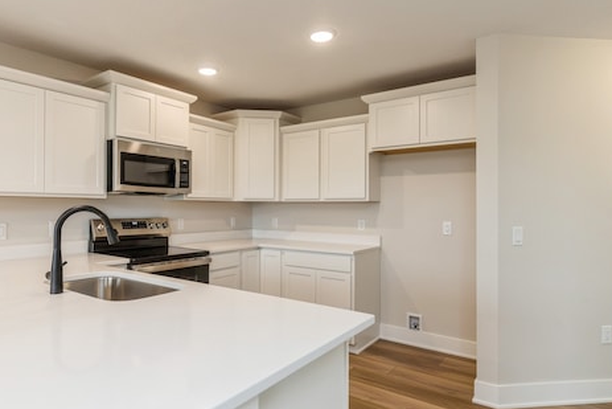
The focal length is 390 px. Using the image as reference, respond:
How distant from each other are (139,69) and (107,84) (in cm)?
36

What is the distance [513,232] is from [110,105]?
3.00m

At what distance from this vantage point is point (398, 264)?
3915mm

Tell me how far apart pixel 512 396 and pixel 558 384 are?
1.13 ft

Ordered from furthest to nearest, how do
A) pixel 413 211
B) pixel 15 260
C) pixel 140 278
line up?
pixel 413 211 → pixel 15 260 → pixel 140 278

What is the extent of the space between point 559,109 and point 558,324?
145 centimetres

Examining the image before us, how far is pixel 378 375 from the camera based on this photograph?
123 inches

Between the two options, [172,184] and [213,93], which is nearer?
[172,184]

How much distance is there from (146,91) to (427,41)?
7.07ft

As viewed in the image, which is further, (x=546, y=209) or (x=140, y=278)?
(x=546, y=209)

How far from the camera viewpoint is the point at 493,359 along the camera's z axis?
274 cm

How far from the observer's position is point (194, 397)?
778 millimetres

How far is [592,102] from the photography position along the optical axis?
2855mm

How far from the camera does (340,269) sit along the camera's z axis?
11.6ft

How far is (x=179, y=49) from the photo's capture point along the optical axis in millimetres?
2794

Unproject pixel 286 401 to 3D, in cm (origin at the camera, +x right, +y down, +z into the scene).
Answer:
(-6, 59, 118)

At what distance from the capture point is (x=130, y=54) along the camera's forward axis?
2845mm

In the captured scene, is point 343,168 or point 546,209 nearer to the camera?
point 546,209

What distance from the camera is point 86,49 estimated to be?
2712mm

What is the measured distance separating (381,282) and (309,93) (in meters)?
2.03

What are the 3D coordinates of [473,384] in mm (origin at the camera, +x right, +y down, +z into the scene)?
(1190, 1293, 2955)

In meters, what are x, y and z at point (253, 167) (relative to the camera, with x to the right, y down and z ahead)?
(-0.58, -0.39, 4.14)

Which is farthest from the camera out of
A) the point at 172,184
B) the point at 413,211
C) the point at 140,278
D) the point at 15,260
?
the point at 413,211
